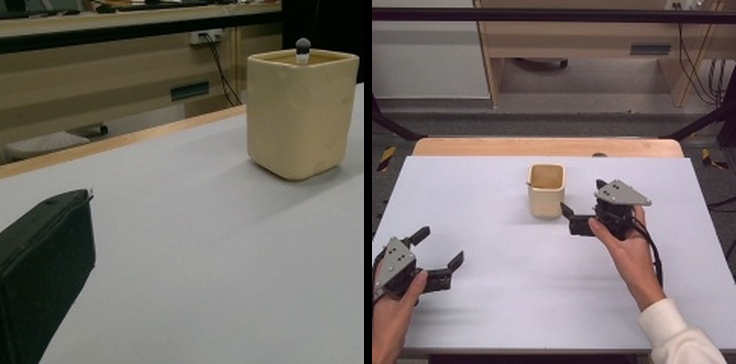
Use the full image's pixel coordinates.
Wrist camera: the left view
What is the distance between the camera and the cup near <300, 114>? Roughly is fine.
28 cm
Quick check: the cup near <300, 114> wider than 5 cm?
yes
